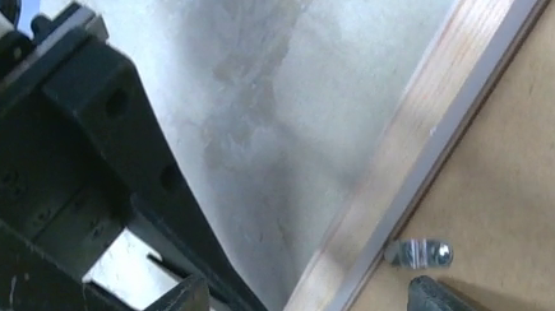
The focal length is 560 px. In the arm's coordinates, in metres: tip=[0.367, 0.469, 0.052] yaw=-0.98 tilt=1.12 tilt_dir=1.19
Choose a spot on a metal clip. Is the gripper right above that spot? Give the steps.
Metal clip: at (420, 253)
Where the gripper would land: (363, 280)
Error right in the image ≈ 0.018 m
Error up in the image ≈ 0.009 m
Image right, in the arm's axes = (cos(yaw), sin(yaw)) = (cos(-0.98), sin(-0.98)) = (0.557, -0.830)
Image up, in the arm's axes = (-sin(yaw), cos(yaw)) = (0.830, 0.557)
Move = error right × image right + error up × image up = 0.018 × (0.557, -0.830) + 0.009 × (0.830, 0.557) = (0.017, -0.010) m
New position = tip + move = (0.367, 0.469) + (0.017, -0.010) = (0.384, 0.459) m
Distance to move = √(0.017² + (-0.010)²) = 0.01972 m
Lined up (within 0.02 m)? 0.01972 < 0.02, so yes
